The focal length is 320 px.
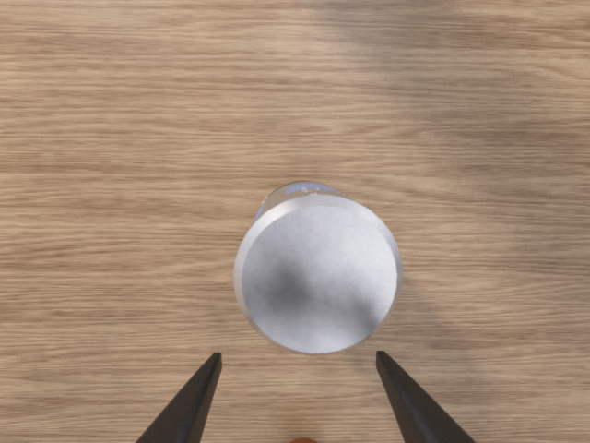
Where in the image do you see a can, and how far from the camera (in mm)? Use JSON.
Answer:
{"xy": [316, 270], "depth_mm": 135}

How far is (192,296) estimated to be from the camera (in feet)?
0.824

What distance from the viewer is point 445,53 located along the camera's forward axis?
0.224m

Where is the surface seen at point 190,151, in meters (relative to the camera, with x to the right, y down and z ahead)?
(-0.075, -0.050, 0.231)

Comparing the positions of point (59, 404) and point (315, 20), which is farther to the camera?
point (59, 404)

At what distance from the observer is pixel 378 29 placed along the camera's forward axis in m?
0.220

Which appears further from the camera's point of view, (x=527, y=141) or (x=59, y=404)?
(x=59, y=404)

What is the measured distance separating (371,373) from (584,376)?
186 millimetres

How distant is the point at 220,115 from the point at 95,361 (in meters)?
0.219

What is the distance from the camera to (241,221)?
0.241m

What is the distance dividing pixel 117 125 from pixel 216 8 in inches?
4.12

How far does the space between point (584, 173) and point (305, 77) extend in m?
0.222

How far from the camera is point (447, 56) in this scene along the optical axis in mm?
224

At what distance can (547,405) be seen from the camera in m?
0.281

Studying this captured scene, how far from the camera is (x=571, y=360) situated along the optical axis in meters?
0.273

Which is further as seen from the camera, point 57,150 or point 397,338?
point 397,338

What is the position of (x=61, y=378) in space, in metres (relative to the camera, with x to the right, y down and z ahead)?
(-0.190, 0.128, 0.261)

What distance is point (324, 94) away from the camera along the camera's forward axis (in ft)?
0.743
